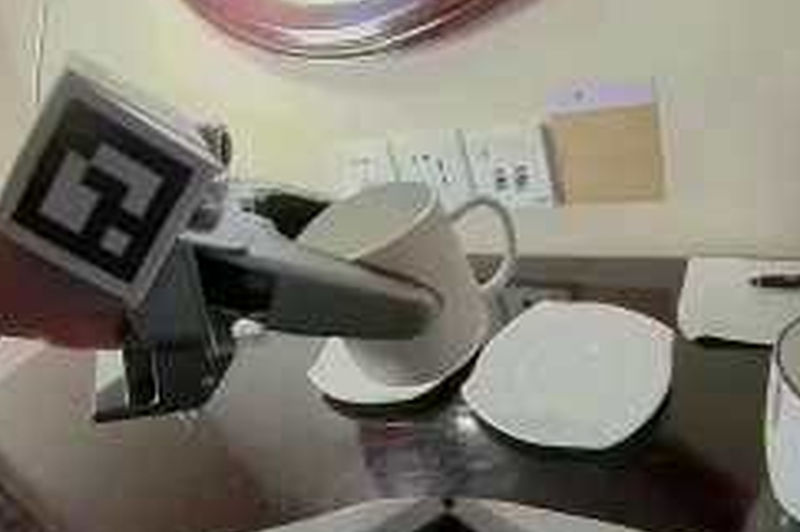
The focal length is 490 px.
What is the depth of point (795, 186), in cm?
37.5
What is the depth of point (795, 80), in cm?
33.9
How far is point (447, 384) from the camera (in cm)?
37.8
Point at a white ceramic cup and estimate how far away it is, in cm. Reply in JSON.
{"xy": [414, 256], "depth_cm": 23.4}
